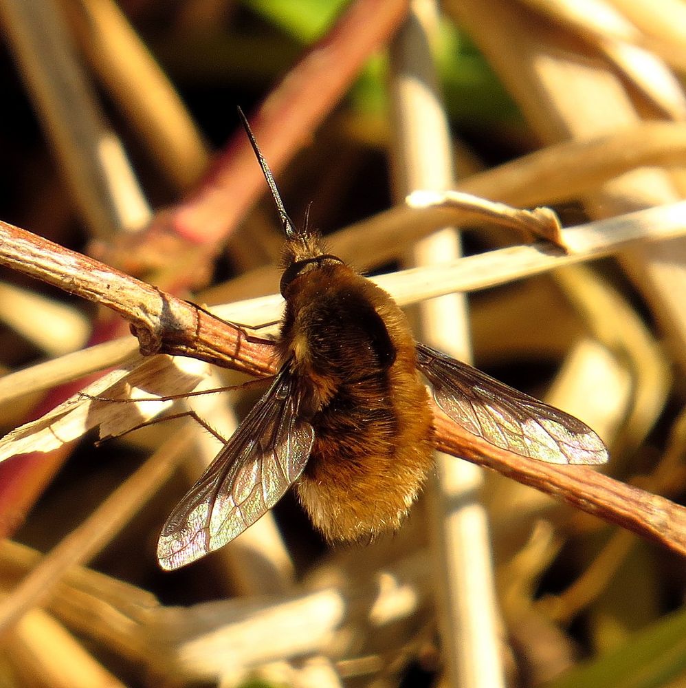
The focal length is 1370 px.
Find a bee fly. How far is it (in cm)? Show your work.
Position in the image: (353, 415)
Opposite edges: (164, 525), (580, 422)
Size in the image = sqrt((580 - 164)**2 + (525 - 422)**2) = 429 px
Actual size ~ 1.8 cm
Distance from the camera = focal length * actual size / size in the image = 1370 * 1.8 / 429 = 5.7 cm
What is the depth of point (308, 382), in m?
0.056
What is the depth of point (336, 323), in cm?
5.6
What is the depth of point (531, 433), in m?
0.057
